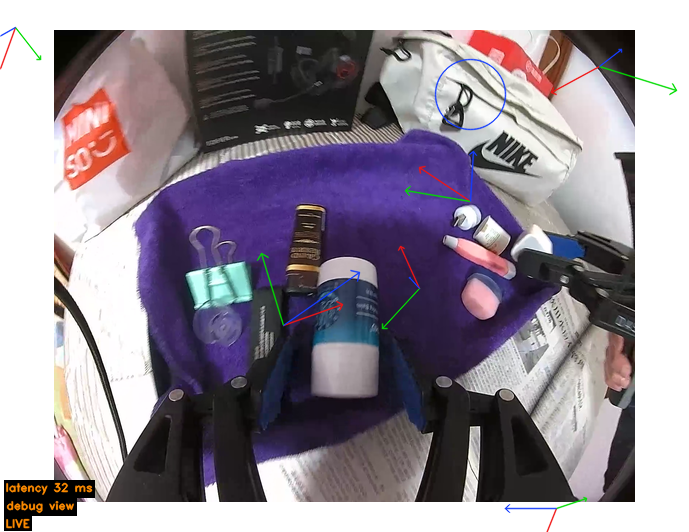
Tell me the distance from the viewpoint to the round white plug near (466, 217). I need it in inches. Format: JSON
{"answer_in": 7.3}
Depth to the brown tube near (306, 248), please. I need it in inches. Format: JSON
{"answer_in": 6.0}
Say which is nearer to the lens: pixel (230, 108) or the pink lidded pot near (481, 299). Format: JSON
{"answer": "pink lidded pot near (481, 299)"}
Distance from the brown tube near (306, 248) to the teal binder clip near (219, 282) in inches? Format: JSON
{"answer_in": 2.5}
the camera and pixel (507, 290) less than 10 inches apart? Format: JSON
{"answer": true}
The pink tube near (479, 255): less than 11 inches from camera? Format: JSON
{"answer": true}
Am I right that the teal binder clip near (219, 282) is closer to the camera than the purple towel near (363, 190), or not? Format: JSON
{"answer": true}
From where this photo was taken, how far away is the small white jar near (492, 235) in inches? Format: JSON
{"answer_in": 6.8}
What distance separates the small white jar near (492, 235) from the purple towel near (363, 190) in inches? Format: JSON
{"answer_in": 5.2}
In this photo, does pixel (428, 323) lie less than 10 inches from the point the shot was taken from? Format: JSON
{"answer": true}
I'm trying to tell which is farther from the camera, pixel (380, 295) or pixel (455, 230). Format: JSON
{"answer": "pixel (455, 230)"}
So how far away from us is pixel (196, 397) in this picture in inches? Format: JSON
{"answer_in": 2.7}
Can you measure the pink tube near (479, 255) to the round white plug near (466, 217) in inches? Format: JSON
{"answer_in": 1.6}
